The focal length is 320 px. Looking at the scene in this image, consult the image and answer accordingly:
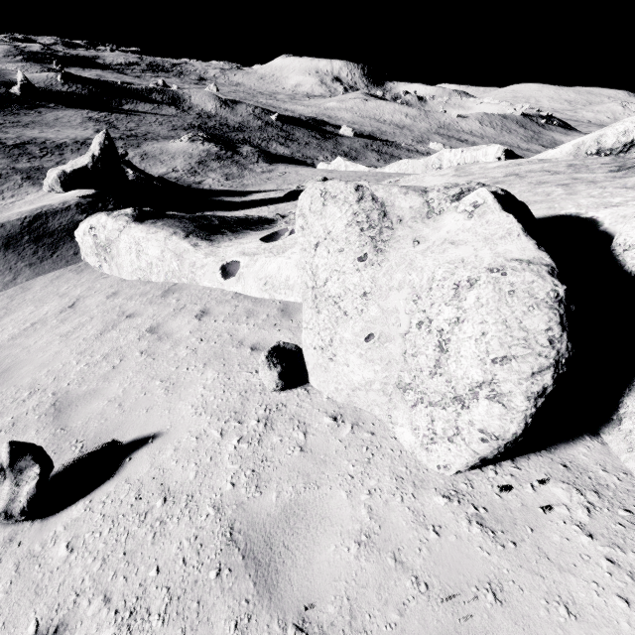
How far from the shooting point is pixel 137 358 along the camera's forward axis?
594 cm

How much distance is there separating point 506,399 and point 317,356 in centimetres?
205

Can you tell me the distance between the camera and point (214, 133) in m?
73.9

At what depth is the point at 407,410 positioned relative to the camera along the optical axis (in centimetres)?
311

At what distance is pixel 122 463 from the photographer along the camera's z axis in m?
3.73

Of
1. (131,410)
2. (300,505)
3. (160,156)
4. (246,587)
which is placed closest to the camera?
(246,587)

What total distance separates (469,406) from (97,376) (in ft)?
19.7

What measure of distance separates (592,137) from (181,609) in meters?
26.9

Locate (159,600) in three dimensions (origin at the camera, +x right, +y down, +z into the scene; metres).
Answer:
(-1.20, 2.15, 2.41)

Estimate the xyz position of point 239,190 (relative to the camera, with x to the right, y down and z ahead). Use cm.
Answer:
(-685, -1112, 2791)

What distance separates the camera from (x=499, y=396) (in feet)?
7.71

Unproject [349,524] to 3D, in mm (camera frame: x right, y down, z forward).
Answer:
(263, 1690, 2594)

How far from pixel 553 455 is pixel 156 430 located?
4350 mm

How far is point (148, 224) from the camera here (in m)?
10.8

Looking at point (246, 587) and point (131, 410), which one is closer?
point (246, 587)

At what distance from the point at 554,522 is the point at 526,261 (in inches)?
76.2

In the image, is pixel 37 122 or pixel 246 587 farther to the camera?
pixel 37 122

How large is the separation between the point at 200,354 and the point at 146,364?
3.45ft

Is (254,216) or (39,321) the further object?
(254,216)

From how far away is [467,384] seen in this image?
248cm

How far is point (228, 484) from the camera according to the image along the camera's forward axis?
3.16m

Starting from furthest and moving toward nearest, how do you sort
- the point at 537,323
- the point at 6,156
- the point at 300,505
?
1. the point at 6,156
2. the point at 300,505
3. the point at 537,323

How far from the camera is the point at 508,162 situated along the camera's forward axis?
26.1ft
